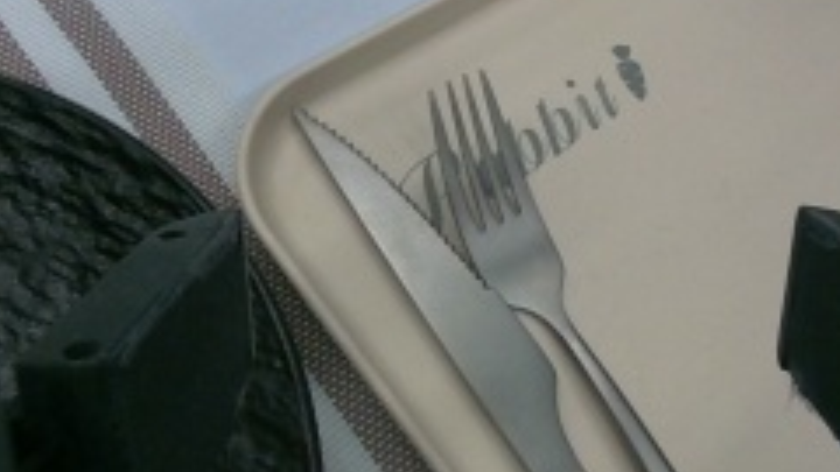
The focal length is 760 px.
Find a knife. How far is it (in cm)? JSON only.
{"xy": [502, 365], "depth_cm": 19.1}
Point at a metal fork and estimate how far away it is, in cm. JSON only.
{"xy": [498, 215], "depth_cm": 21.0}
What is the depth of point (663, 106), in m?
0.237
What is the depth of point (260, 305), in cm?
16.8
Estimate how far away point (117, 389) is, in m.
0.067
